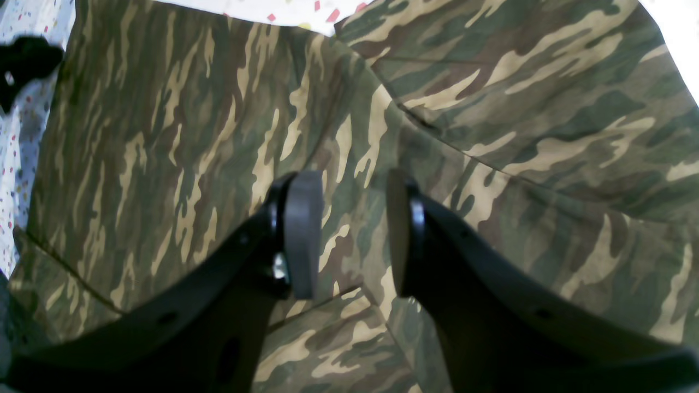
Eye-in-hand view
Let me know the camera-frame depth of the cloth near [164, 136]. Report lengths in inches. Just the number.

12.0

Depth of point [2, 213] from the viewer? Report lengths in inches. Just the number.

18.0

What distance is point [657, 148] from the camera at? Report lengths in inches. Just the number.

7.1

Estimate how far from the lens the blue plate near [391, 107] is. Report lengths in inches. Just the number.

not in frame

